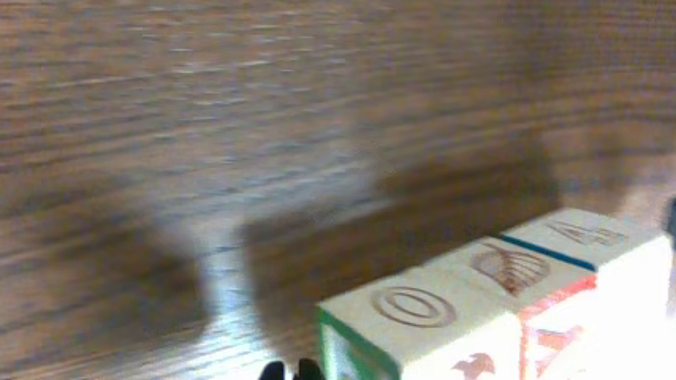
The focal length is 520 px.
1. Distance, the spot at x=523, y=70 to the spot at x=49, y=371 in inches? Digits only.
5
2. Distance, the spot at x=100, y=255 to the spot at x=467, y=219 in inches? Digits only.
4
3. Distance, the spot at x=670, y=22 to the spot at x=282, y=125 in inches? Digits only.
6
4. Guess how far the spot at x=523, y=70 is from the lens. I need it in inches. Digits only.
6
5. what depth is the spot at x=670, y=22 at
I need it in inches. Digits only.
7
